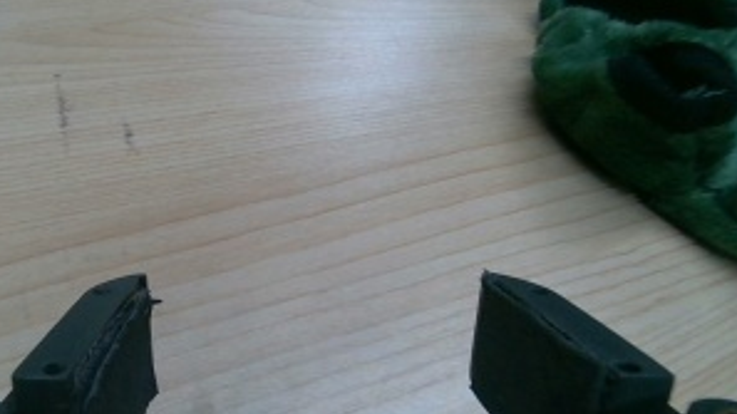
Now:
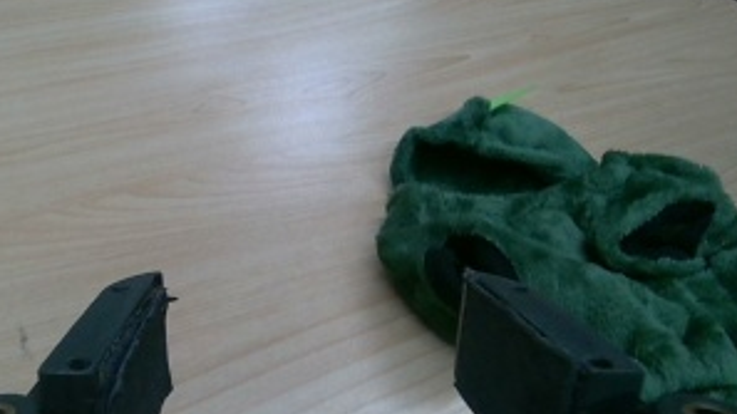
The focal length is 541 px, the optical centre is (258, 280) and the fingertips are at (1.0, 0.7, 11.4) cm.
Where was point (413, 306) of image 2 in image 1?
[571, 139]
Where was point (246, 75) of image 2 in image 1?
out of view
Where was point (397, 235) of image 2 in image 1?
[560, 54]
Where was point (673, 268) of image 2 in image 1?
out of view
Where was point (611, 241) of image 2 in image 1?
out of view
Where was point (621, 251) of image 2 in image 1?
out of view
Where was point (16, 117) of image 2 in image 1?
out of view
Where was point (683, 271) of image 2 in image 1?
out of view
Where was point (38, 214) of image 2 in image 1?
[142, 20]
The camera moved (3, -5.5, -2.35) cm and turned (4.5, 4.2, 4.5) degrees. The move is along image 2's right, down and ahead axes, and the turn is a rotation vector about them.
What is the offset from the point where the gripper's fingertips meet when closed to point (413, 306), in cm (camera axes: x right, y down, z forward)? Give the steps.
In image 1: (571, 139)
Lens distortion: small
Corrected for the turn = (571, 139) rotated by (-4.5, -4.2, -4.5) degrees = (506, 167)
Shift in y = 167 - 306 = -139 px
Pixels from centre = 167 - 280 = -113 px
Depth = (focal length * move down - pixels from centre * move ahead) / shift = (541 * (-5.5) - (-113) * (-2.35)) / (-139) = (-2975.5 - 265.55) / (-139) = -3241.05 / (-139) = 23.3 cm
Right of the camera = (x - centre x) * depth / focal length = (413 - 258) * 23.3 / 541 = 6.7 cm
Down from the camera = (y - centre y) * depth / focal length = (306 - 280) * 23.3 / 541 = 1.1 cm
Offset = (right, down, depth) - fingertips = (6.7, 1.1, 23.3) - (1.0, 0.7, 11.4) = (5.7, 0.4, 11.9) cm
If I closed now, would that point be between the fingertips? no
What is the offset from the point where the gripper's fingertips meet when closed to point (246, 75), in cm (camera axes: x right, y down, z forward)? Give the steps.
In image 1: out of view, so can't triangulate
Estimated depth: about 33.3 cm
Right of the camera = (x - centre x) * depth / focal length = (246 - 258) * 33.3 / 541 = -0.7 cm
Down from the camera = (y - centre y) * depth / focal length = (75 - 280) * 33.3 / 541 = -12.6 cm
Offset = (right, down, depth) - fingertips = (-0.7, -12.6, 33.3) - (1.0, 0.7, 11.4) = (-1.7, -13.3, 21.9) cm
If I closed now, would that point be between the fingertips? no
